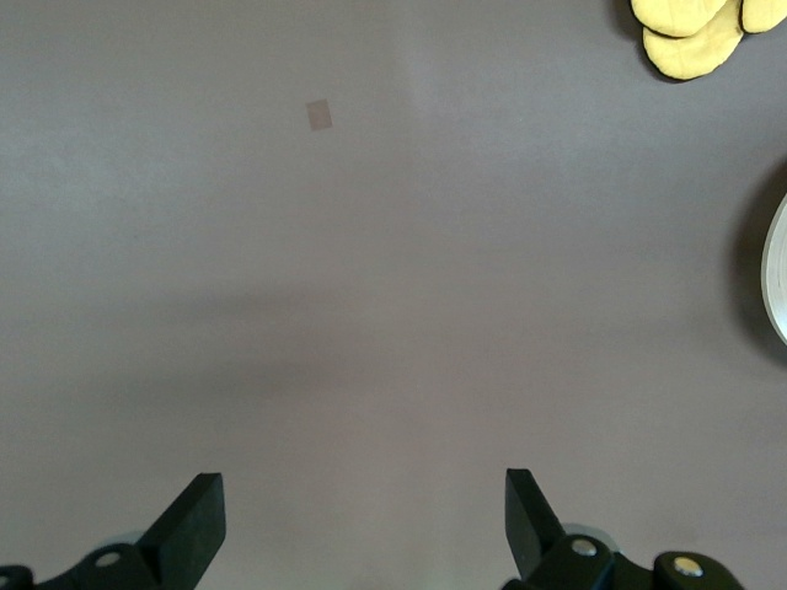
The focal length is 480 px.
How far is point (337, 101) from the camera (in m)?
0.515
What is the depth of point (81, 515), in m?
0.619
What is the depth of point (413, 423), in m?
0.593
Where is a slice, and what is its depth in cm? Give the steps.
Location: (686, 58)
Edges: (651, 60), (740, 28)
Size in pixels = √((740 - 651)² + (60 - 28)²) = 95 px
Actual size ≈ 9.6 cm
Depth = focal length · actual size / size in pixels = 480 · 9.6 / 95 = 48.5 cm
